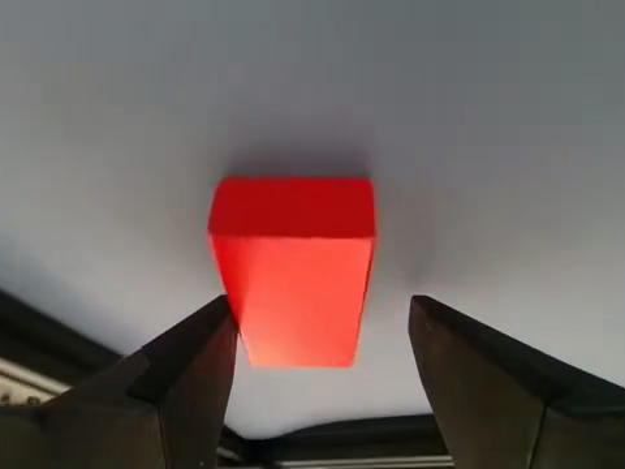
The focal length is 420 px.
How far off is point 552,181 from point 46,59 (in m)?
0.084

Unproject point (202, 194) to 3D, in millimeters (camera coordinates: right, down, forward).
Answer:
(-21, -8, 81)

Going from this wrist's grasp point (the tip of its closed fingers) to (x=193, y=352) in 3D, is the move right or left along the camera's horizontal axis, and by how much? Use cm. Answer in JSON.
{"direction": "left", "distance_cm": 2.5}

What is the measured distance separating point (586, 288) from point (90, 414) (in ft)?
0.350

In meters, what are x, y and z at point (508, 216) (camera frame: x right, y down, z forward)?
(0.038, -0.003, 0.083)

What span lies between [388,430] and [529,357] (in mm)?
133

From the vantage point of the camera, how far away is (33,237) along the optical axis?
94 millimetres

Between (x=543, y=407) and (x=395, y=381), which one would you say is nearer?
(x=543, y=407)

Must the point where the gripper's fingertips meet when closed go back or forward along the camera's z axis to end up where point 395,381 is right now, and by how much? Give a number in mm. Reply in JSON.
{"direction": "forward", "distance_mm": 43}

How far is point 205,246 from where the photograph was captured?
94mm

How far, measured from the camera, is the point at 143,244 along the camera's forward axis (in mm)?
94

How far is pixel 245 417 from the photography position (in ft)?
0.631

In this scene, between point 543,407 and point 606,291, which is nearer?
point 543,407

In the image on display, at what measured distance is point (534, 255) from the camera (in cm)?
9.3

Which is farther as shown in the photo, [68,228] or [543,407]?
[68,228]

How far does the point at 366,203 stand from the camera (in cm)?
7.5

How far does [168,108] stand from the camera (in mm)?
66

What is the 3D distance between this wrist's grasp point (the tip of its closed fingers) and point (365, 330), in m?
0.018

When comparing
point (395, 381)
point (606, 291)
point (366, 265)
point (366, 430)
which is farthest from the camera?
point (366, 430)

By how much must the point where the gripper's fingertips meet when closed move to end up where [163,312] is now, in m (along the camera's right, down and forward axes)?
(-0.048, 0.002, 0.010)

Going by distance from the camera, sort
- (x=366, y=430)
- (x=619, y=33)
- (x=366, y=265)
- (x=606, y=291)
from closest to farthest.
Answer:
(x=619, y=33), (x=366, y=265), (x=606, y=291), (x=366, y=430)

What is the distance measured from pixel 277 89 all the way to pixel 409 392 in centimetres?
13.5

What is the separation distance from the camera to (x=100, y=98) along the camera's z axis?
65mm

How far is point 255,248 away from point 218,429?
0.039 m

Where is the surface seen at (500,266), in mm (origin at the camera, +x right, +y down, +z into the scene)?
(42, 7, 96)

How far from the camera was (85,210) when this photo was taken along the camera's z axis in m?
0.086

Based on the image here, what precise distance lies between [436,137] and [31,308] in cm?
12.2
